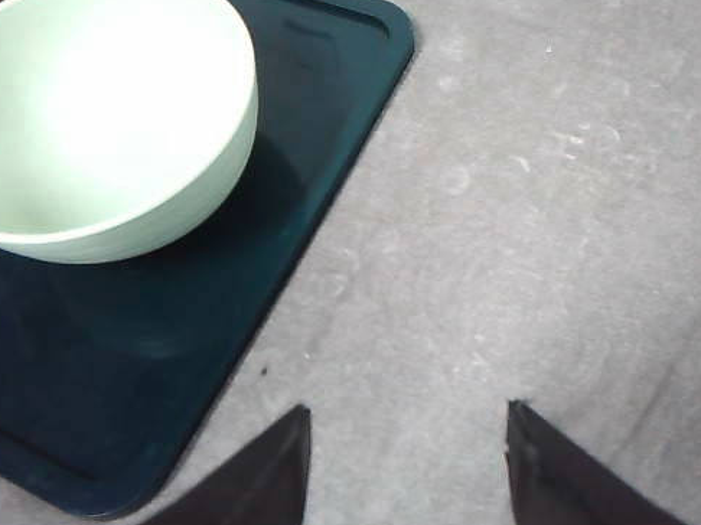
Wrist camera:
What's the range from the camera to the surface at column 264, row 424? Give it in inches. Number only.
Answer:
10
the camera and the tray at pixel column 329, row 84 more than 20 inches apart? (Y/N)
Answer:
N.
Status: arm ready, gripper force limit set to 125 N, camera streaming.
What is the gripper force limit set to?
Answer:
125 N
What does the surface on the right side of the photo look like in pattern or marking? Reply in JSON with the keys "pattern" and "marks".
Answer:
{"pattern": "mottled grey", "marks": "small pale scuffs and specks"}
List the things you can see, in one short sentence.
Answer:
There is a pale green bowl on a dark tray, a grey surface, and two dark gripper fingers at the bottom edge.
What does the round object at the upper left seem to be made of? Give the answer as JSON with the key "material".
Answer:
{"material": "plastic"}
